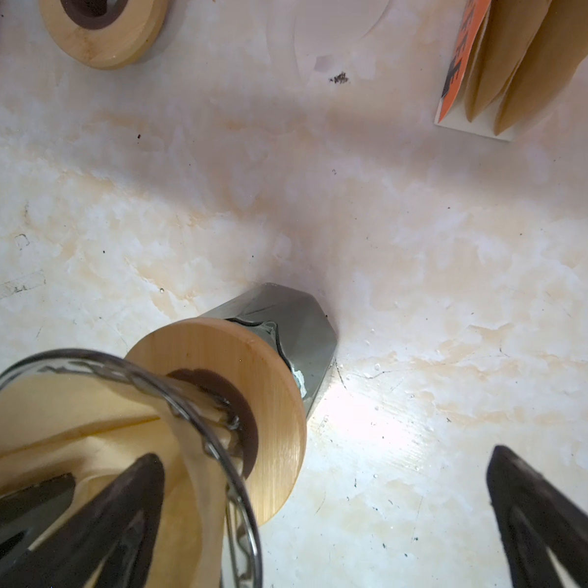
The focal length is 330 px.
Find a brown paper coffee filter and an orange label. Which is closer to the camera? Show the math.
Brown paper coffee filter: pixel (577, 25), depth ≈ 14.8 cm
Orange label: pixel (460, 62), depth ≈ 18.8 cm
Compare the depths: 14.8 < 18.8
Closer: brown paper coffee filter
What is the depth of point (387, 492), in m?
0.254
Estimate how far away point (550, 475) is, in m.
0.230
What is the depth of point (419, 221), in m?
0.230
